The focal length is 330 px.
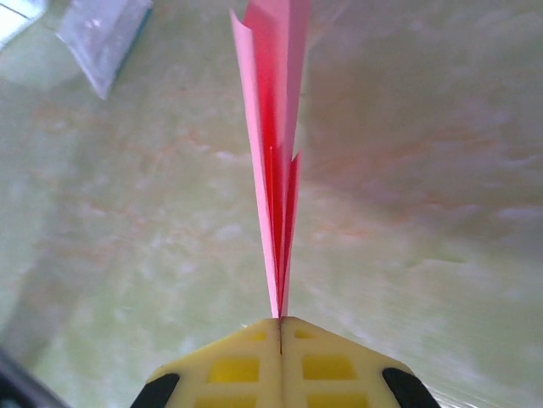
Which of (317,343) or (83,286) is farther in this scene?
(83,286)

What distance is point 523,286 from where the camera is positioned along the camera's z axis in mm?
150

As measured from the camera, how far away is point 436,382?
165 mm

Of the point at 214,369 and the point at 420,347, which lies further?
the point at 420,347

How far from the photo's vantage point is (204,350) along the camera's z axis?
0.239 ft

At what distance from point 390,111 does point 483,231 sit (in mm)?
78

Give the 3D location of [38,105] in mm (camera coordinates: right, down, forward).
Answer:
(-274, -115, 380)

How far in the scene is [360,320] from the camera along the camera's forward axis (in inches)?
7.31

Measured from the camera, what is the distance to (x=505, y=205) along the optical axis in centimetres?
15.5

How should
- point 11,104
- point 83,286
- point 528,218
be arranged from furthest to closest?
point 11,104, point 83,286, point 528,218

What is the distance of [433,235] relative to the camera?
0.170 meters

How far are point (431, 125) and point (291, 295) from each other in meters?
0.127

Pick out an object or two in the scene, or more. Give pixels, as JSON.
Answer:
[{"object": "folded layers", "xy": [276, 170]}]

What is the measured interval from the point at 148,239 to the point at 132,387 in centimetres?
12.5

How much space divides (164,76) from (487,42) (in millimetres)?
230

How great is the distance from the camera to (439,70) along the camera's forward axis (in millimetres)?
172

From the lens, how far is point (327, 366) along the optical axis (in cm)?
7.2

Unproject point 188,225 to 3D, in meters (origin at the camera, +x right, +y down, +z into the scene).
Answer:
(-0.065, 0.016, 0.254)
